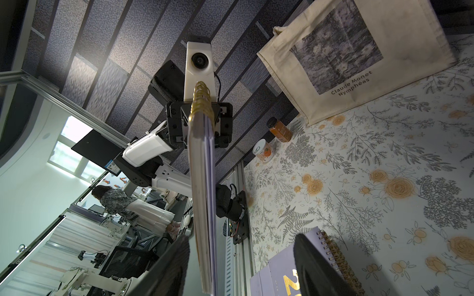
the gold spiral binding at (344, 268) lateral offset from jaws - 17.1 cm right
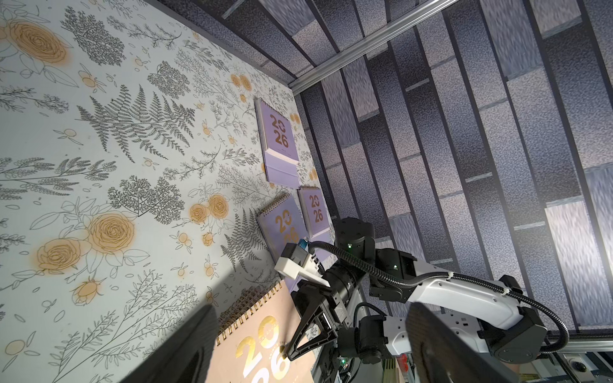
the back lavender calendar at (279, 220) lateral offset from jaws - 6.8 cm left
